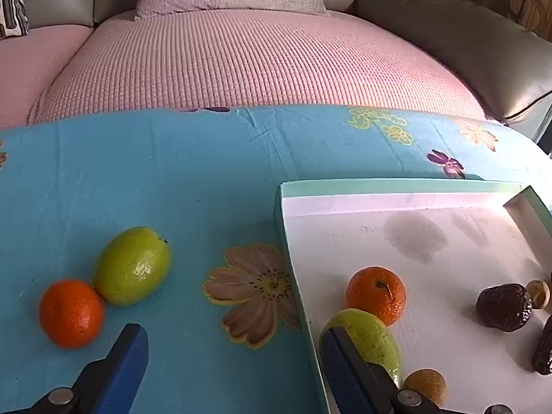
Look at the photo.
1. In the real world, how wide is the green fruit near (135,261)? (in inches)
1.9 in
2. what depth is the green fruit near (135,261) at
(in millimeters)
182 mm
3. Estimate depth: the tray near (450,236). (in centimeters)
23.9 cm
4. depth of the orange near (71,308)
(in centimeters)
16.2 cm
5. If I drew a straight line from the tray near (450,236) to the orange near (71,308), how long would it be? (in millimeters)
280 mm
